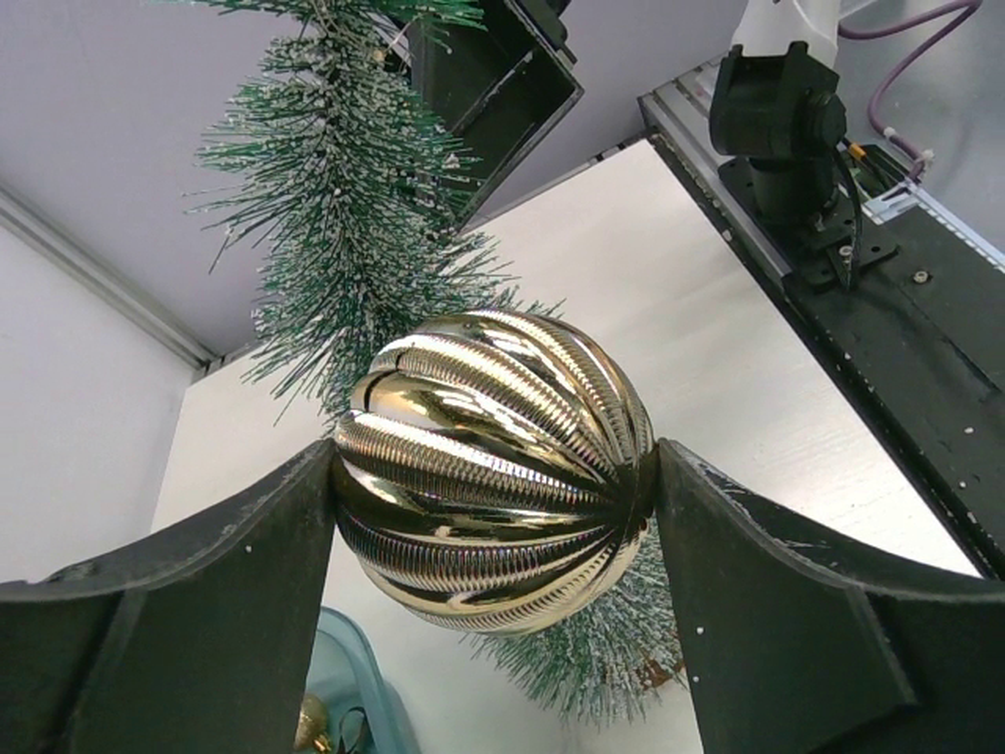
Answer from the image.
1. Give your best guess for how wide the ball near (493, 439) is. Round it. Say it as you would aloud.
seven centimetres
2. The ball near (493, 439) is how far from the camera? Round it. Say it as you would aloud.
twelve centimetres
